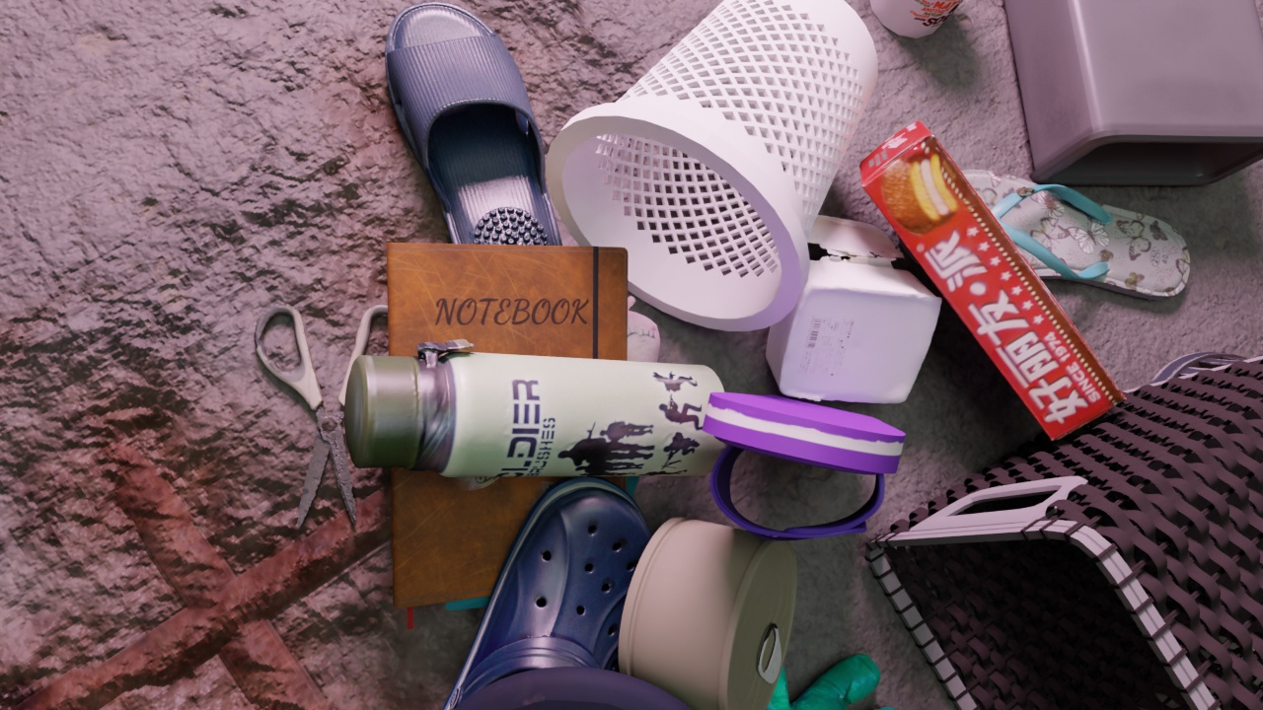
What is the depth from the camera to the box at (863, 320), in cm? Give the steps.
Opposite edges: (876, 226), (802, 399)
True size across the line of sight ≈ 14.6 cm
Size in the image = √((876 - 802)² + (399 - 226)²) = 188 px
Focal length ≈ 910 px
Distance from the camera = focal length × true size / size in the image = 910 × 14.6 / 188 = 70.7 cm
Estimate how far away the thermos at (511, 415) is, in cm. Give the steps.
Opposite edges: (345, 415), (705, 415)
True size across the line of sight ≈ 22.4 cm
Size in the image = 705 - 345 = 360 px
Distance from the camera = focal length × true size / size in the image = 910 × 22.4 / 360 = 56.6 cm
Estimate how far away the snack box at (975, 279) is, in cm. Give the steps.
Opposite edges: (884, 142), (1090, 422)
True size across the line of sight ≈ 25.8 cm
Size in the image = √((1090 - 884)² + (422 - 142)²) = 348 px
Distance from the camera = focal length × true size / size in the image = 910 × 25.8 / 348 = 67.5 cm
